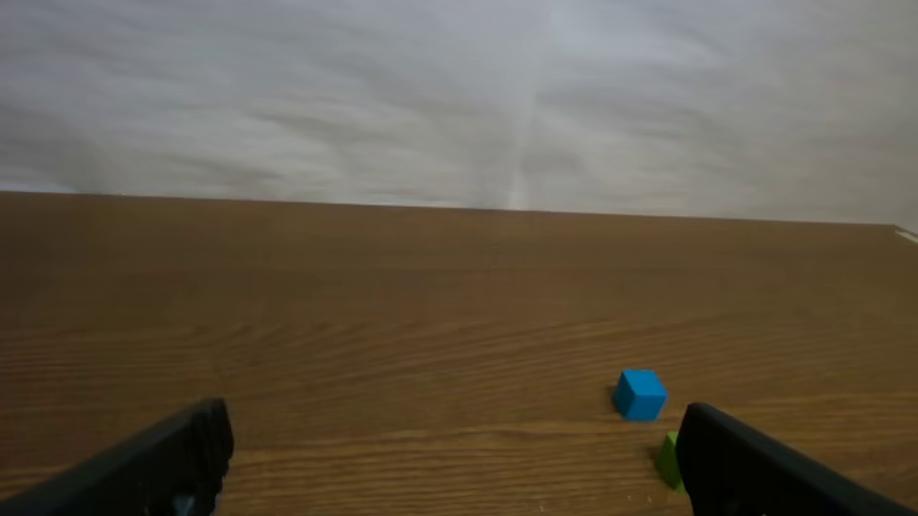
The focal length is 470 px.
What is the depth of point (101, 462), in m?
0.07
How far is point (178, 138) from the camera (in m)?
0.54
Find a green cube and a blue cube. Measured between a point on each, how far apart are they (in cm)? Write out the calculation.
Green cube: pixel (664, 460), depth ≈ 31.1 cm
Blue cube: pixel (639, 399), depth ≈ 34.1 cm
Gap across the image ≈ 3.3 cm
Depth gap = 34.1 - 31.1 = 3.0 cm
Distance = √(gap across the image² + depth gap²) = √(3.3² + 3.0²) = 4.5 cm
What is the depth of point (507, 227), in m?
0.63
